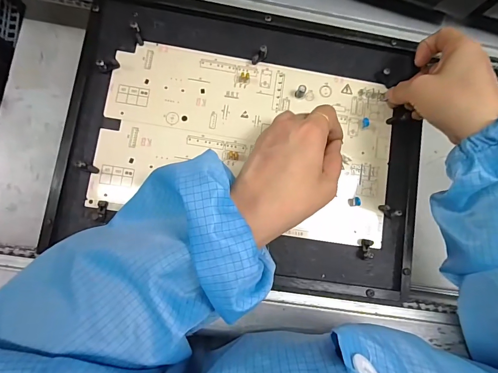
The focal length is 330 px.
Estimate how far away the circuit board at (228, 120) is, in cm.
33.4
